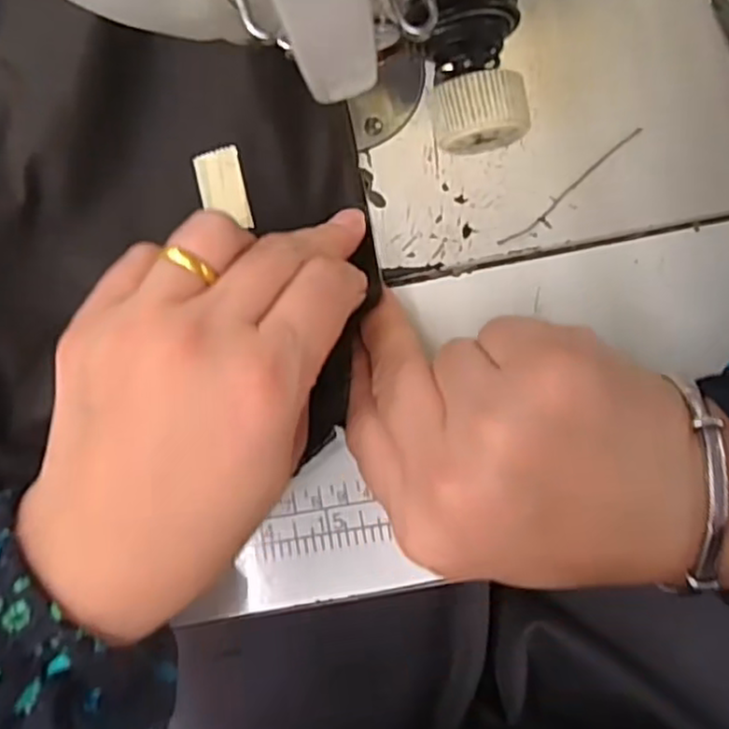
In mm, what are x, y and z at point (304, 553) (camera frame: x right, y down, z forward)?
(-23, 69, 270)

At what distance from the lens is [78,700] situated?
0.205 m

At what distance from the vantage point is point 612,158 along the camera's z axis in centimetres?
25.0

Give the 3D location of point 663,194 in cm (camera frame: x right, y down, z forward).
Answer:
(11.4, -6.6, 25.2)

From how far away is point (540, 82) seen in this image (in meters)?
0.252

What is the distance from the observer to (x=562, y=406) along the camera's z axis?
0.177m

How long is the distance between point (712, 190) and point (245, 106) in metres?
0.182

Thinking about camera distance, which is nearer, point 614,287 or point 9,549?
point 9,549

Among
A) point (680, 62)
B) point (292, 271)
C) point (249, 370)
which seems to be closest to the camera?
point (249, 370)

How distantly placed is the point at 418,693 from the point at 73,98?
0.328 metres

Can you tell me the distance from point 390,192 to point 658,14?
12.6 centimetres

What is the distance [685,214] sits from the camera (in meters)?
0.251

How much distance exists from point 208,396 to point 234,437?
0.013 m

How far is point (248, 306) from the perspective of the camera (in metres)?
0.200

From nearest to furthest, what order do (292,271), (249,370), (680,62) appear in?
(249,370)
(292,271)
(680,62)

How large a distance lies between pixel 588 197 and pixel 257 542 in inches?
7.18

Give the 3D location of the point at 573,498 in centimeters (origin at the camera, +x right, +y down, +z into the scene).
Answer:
(5.5, 3.4, 18.3)

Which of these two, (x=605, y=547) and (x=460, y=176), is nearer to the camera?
(x=605, y=547)

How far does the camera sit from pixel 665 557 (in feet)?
0.638

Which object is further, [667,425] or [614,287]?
[614,287]

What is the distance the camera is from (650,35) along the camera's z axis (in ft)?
0.812

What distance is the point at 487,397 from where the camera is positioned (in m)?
0.186

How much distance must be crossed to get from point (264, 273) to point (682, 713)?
35.2 centimetres
